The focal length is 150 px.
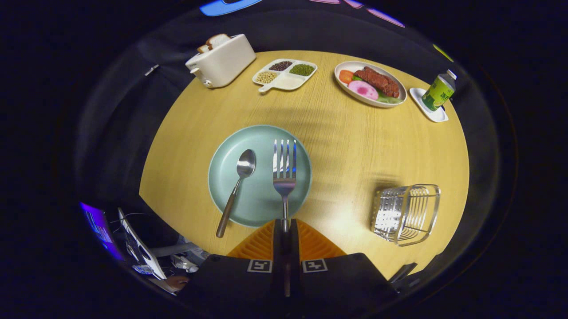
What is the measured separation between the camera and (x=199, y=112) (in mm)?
359

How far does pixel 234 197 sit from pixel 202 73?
0.414 m

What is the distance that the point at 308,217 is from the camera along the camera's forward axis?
238mm

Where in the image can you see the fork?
(284, 170)

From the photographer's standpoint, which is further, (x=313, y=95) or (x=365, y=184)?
(x=313, y=95)

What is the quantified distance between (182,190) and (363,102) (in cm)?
50.8

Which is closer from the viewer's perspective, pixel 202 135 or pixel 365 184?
pixel 365 184

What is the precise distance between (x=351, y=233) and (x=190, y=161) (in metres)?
0.408

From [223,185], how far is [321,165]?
194mm

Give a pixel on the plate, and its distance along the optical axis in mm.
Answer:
[222,186], 267 mm

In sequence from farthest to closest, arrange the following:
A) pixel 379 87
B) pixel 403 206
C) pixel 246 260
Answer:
pixel 379 87 → pixel 403 206 → pixel 246 260

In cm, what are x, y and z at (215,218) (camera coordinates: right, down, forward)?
(-15.3, 12.9, 26.4)

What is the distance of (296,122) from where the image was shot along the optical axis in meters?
0.290

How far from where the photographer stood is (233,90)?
1.171 feet

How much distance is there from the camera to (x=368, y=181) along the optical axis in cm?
23.5

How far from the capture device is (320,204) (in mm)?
241

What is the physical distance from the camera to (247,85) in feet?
1.154

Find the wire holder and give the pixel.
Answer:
[406, 213]

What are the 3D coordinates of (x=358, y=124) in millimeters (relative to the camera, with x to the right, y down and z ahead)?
(148, -97, 267)

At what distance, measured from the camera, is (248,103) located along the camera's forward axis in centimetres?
32.7
